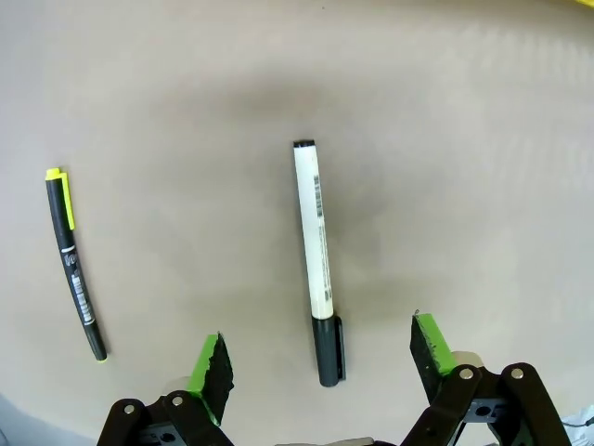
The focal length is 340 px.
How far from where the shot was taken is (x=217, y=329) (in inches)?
7.36

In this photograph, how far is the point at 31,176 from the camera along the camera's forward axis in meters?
0.162

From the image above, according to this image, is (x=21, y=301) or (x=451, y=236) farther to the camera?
(x=21, y=301)

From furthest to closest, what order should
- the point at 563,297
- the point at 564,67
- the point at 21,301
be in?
1. the point at 21,301
2. the point at 563,297
3. the point at 564,67

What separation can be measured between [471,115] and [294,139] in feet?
0.286

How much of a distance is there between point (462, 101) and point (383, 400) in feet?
0.616

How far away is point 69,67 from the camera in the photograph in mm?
141

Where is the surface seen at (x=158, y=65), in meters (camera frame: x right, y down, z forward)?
(-0.067, -0.078, 0.141)

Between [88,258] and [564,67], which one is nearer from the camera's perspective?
[564,67]

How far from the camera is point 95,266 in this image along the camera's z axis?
179 millimetres

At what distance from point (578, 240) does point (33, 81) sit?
0.347 m

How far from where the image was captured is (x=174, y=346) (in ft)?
0.635

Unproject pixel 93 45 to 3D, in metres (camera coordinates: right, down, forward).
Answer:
(-0.108, -0.096, 0.138)

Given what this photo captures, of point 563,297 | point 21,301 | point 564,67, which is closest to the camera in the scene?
point 564,67

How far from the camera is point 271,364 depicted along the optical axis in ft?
0.635

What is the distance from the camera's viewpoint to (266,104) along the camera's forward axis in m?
0.146

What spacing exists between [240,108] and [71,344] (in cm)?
21.0

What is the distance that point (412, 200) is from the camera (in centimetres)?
15.7

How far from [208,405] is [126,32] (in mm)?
171

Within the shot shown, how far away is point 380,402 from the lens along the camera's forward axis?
0.202 meters

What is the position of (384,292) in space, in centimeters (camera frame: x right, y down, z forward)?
(4.7, 3.5, 17.4)

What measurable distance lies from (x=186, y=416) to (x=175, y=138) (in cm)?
12.3

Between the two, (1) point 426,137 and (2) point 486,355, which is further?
(2) point 486,355
